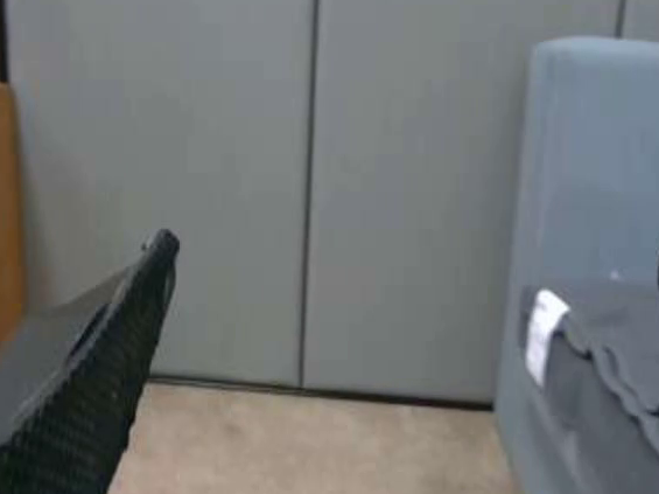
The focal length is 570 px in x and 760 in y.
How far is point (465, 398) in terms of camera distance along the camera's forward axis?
3.642ft

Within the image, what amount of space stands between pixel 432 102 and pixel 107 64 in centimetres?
58.3

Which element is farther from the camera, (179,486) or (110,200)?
(110,200)

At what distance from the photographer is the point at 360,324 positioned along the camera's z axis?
1102 millimetres

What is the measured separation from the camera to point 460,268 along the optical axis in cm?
106.2

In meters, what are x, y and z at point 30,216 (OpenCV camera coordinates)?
(-0.560, -0.041, 1.114)

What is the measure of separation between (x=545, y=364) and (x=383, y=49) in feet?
1.747

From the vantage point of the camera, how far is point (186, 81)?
1.051m

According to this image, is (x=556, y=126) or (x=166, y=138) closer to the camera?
(x=556, y=126)

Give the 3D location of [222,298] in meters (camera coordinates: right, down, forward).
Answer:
(-0.205, 0.077, 1.117)

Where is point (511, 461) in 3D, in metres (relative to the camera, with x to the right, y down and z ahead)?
(0.313, 0.278, 0.940)

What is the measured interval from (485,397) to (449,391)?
73mm

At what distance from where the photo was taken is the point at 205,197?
1084mm

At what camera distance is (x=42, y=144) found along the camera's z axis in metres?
1.088

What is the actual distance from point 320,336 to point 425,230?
25.8cm

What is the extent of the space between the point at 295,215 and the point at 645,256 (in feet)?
1.986

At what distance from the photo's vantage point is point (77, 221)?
1.110m

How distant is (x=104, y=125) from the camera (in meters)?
1.075

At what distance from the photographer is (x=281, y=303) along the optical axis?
110.9cm

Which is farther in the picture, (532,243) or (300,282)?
(300,282)

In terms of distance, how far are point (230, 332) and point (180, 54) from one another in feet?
1.310
